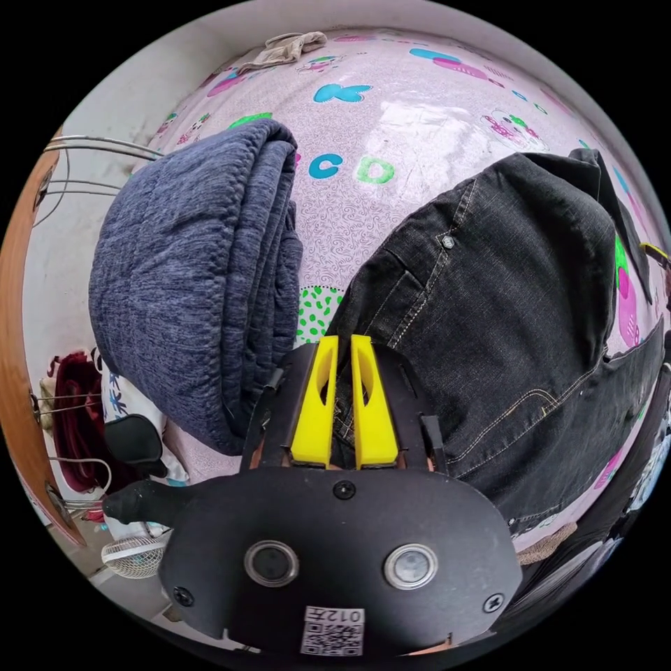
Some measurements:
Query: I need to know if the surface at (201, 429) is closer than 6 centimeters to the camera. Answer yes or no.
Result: No
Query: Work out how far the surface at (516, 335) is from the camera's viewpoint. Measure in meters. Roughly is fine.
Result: Approximately 0.12 meters
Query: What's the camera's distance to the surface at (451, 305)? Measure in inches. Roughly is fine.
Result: Approximately 5 inches
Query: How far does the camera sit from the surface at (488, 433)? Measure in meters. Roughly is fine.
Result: Approximately 0.13 meters
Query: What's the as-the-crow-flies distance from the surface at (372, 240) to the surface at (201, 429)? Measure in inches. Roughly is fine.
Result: Approximately 7 inches
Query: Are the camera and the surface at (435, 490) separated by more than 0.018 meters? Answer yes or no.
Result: Yes
